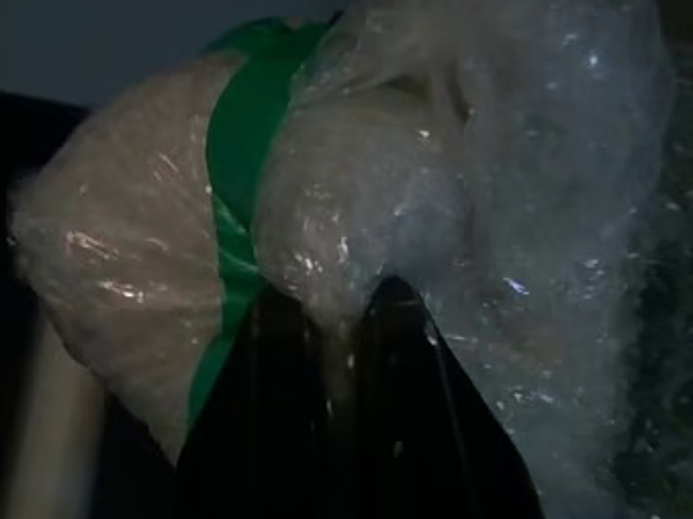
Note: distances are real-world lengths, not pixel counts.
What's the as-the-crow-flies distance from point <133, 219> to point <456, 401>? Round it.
approx 6 centimetres
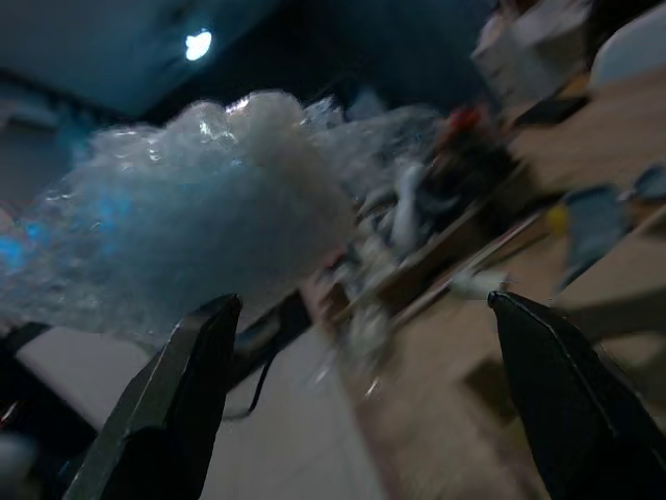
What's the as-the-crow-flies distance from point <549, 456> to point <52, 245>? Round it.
approx 15 centimetres
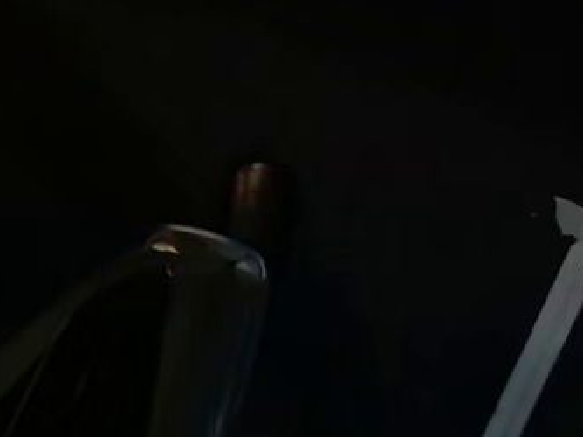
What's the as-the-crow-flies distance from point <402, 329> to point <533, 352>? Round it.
approx 13 centimetres
